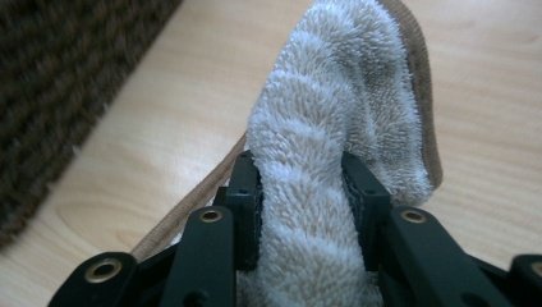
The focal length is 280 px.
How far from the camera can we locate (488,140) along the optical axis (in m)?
0.169

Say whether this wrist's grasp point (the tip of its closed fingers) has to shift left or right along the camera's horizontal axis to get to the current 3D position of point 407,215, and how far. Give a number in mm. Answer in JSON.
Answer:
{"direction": "right", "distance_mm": 27}

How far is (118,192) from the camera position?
159 millimetres

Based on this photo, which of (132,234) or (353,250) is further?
(132,234)

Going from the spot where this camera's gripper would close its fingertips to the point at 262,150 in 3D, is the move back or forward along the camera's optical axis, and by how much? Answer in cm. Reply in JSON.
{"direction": "back", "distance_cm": 2.4}

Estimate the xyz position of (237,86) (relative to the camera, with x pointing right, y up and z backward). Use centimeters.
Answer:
(-2.2, 4.6, -18.7)

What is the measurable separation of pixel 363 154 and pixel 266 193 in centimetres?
4.4

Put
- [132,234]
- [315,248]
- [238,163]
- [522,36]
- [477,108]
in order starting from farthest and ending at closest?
[522,36]
[477,108]
[132,234]
[238,163]
[315,248]

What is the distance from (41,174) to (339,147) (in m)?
0.170

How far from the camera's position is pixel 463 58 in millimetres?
195

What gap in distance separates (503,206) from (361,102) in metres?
0.124

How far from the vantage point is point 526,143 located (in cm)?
16.8

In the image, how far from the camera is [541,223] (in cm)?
15.0

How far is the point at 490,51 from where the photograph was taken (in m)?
0.197

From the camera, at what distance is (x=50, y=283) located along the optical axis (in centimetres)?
14.1

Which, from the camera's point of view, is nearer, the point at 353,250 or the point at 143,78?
the point at 353,250

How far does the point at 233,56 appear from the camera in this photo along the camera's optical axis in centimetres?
19.7

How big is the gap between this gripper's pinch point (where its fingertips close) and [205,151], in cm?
7.4

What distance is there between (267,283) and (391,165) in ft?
0.209

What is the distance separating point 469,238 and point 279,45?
16.8cm

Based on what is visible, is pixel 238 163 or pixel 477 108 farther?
pixel 477 108

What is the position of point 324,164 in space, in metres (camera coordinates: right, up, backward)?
(0.016, -0.003, -0.084)

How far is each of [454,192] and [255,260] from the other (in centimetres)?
13.5

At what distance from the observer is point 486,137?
0.557 ft

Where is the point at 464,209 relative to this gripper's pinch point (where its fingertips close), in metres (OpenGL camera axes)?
(0.099, -0.022, -0.040)

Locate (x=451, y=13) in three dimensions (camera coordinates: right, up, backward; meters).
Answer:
(0.141, 0.109, -0.213)

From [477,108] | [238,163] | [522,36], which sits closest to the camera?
[238,163]
